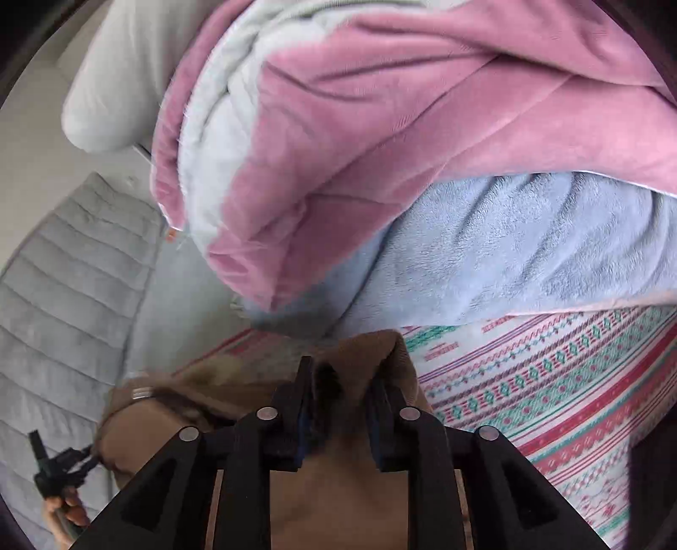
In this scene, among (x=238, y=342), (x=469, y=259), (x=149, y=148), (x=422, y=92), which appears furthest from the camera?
(x=149, y=148)

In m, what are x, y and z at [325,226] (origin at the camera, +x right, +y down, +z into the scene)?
(-0.009, -0.041, 0.145)

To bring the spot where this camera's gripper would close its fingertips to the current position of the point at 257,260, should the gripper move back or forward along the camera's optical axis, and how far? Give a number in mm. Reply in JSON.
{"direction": "forward", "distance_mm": 30}

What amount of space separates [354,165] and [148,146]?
6.845 feet

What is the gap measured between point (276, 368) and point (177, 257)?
726mm

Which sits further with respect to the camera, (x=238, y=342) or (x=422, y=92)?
(x=238, y=342)

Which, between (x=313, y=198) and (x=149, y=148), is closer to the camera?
(x=313, y=198)

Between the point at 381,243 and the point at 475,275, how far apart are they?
0.241 ft

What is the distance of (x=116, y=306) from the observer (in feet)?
2.234

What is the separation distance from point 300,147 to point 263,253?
7.4 centimetres

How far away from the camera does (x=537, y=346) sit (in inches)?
7.63

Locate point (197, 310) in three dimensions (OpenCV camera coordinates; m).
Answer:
(-0.332, 0.028, 0.541)

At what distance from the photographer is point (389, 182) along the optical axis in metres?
0.113

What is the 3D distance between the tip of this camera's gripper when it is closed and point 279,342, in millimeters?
242

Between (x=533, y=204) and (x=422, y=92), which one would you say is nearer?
(x=422, y=92)

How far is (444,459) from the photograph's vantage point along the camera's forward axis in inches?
2.16

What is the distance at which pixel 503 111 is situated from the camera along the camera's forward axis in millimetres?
73

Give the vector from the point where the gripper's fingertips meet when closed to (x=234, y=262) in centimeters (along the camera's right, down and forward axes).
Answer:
(-7.2, -6.0, 3.4)

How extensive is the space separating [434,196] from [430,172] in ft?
0.178

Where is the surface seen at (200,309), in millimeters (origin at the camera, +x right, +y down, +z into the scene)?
(-319, 25, 535)

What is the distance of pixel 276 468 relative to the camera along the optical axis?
0.205ft

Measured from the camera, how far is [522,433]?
0.554ft

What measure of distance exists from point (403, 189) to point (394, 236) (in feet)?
0.201

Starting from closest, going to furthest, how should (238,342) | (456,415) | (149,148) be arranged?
(456,415) < (238,342) < (149,148)

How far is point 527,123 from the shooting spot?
0.077 meters

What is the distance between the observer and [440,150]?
94 millimetres

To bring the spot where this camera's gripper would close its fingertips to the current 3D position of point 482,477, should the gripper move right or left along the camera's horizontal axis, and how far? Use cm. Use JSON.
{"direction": "right", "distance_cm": 3.6}
